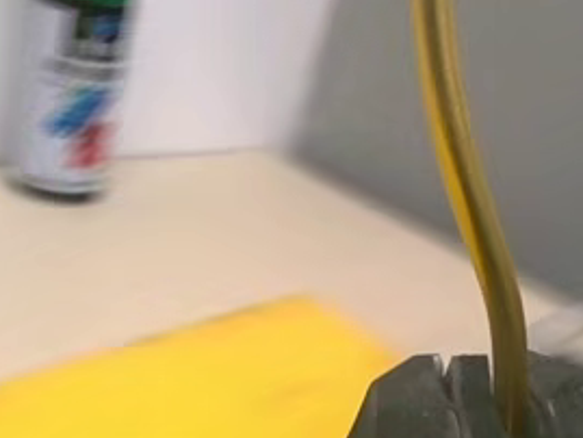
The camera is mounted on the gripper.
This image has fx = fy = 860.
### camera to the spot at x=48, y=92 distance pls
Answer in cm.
61.3

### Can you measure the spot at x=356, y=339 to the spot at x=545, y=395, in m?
0.449

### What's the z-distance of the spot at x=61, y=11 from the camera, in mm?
594

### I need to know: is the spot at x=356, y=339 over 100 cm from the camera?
nope

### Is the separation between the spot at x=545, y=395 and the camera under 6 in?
yep

